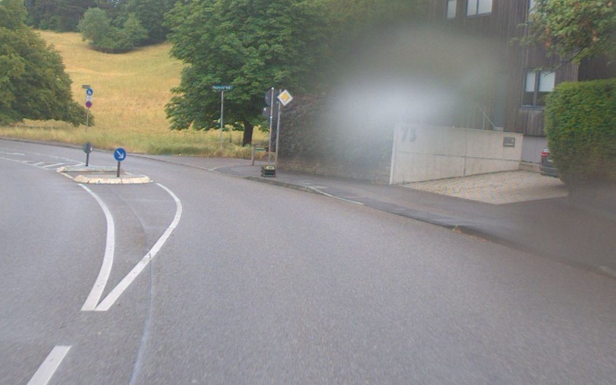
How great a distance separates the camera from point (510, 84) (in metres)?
33.6

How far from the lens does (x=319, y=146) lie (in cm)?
3414

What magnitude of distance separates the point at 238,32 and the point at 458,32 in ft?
82.0

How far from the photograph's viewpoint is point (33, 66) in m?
77.5

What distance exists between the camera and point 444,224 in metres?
17.8

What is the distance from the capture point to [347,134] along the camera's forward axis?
103 feet

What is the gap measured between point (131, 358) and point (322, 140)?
27.3m

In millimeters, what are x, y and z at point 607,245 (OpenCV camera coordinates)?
(4421, 750, 13832)

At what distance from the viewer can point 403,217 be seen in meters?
19.5

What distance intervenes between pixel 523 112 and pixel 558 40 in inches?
666

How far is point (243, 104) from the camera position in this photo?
55.5m

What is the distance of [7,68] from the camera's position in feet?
245

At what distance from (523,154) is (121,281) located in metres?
24.3

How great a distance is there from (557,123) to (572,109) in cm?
82

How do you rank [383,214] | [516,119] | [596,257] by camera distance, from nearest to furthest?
[596,257], [383,214], [516,119]

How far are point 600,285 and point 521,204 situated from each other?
12806mm

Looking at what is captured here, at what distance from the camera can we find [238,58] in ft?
180

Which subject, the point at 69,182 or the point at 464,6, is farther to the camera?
the point at 464,6

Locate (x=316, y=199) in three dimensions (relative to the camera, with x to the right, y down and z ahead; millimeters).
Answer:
(221, 164, 24599)

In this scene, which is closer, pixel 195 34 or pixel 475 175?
pixel 475 175

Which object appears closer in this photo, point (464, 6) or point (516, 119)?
point (516, 119)

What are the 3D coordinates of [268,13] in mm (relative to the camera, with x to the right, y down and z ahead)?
(-2301, -10064, 54594)

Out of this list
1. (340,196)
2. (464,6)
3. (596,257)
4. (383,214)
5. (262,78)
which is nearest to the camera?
(596,257)
